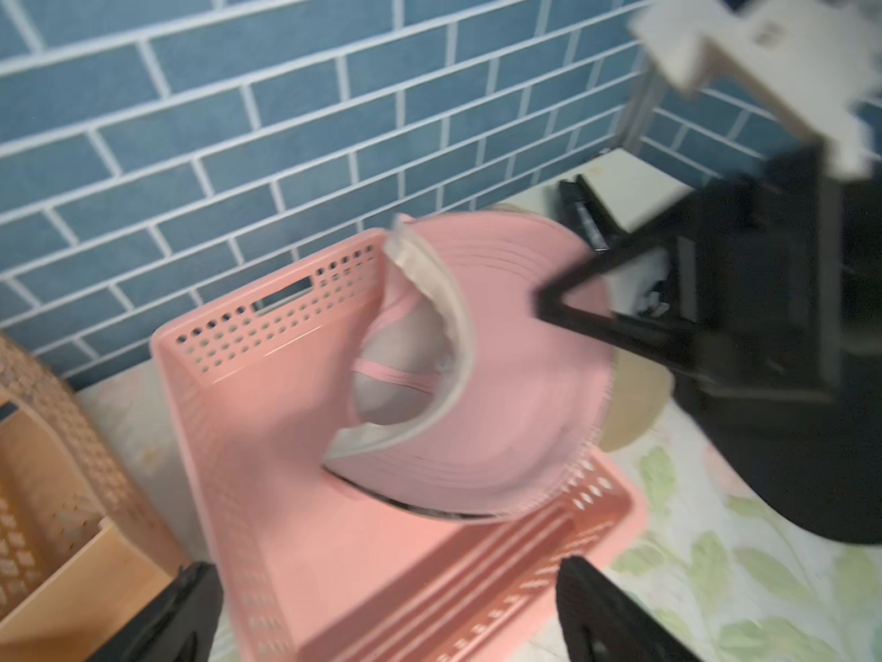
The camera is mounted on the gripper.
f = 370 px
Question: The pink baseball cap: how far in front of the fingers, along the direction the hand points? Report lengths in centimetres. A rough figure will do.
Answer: roughly 11cm

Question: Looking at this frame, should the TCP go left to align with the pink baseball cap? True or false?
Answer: false

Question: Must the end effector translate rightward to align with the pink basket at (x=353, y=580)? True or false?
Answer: false

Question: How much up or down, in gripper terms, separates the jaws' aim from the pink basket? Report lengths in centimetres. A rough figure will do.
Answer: down: 19cm

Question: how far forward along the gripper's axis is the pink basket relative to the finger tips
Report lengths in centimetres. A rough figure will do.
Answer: roughly 12cm

